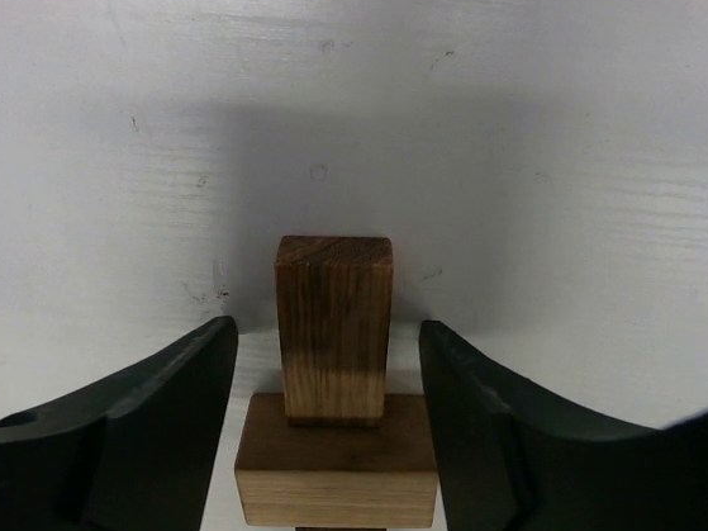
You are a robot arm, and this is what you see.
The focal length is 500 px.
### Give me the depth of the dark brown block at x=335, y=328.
approximately 13.1 cm

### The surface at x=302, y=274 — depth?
approximately 12.3 cm

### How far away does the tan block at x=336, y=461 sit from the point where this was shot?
approximately 14.1 cm

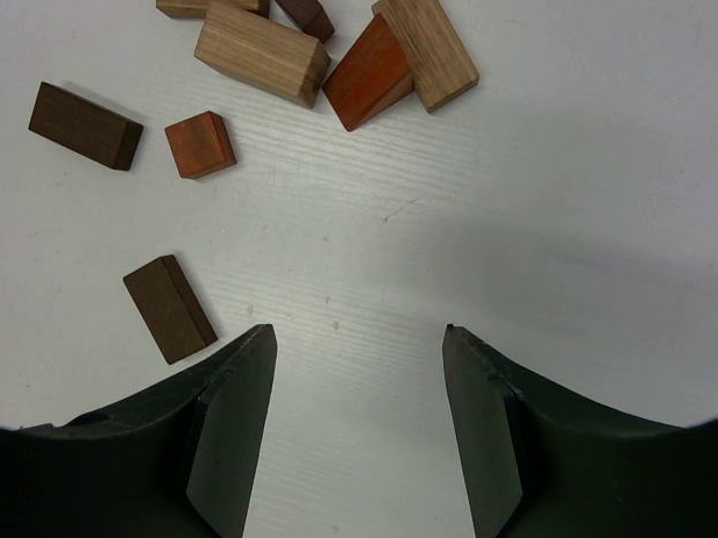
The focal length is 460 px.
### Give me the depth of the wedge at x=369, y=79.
approximately 22.3 cm

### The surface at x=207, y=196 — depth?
approximately 26.7 cm

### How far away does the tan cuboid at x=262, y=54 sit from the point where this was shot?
approximately 22.3 cm

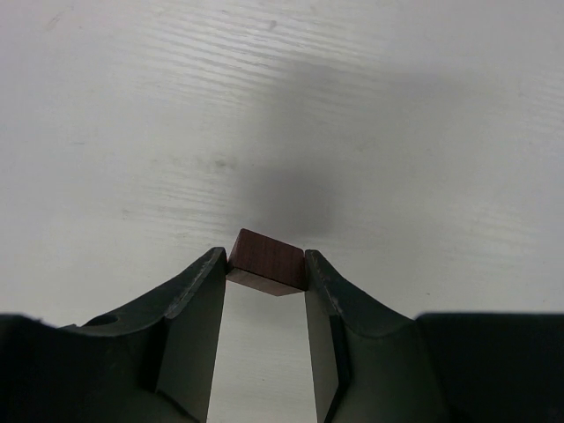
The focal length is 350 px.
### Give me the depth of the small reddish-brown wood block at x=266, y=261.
approximately 14.0 cm

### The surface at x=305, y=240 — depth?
approximately 19.0 cm

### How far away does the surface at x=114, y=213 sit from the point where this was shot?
approximately 18.6 cm

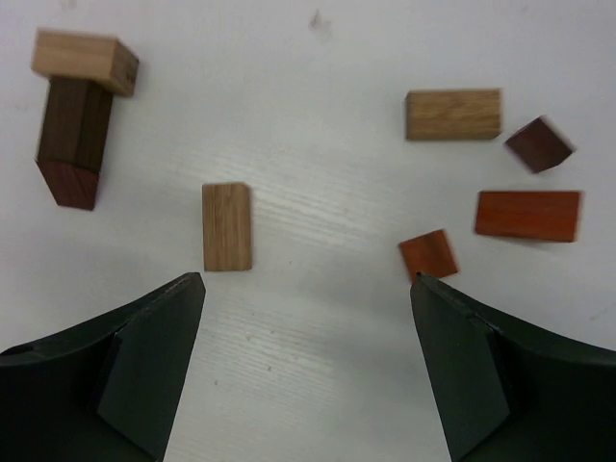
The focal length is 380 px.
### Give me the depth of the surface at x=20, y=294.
approximately 28.2 cm

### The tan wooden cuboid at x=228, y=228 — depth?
approximately 25.3 cm

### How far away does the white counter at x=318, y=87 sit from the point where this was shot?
approximately 26.8 cm

